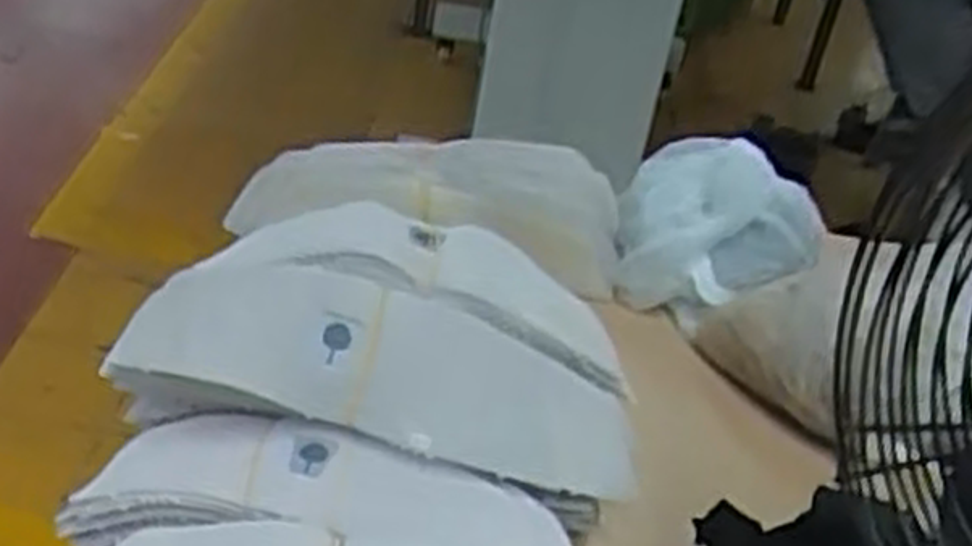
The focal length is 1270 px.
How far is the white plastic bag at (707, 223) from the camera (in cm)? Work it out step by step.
Opposite edges: (618, 229), (825, 229)
Physical size ≈ 11.8 cm
Size in the image = 825 − 618 = 207 px
Distance = focal length × physical size ÷ size in the image = 1270 × 11.8 ÷ 207 = 72.4 cm
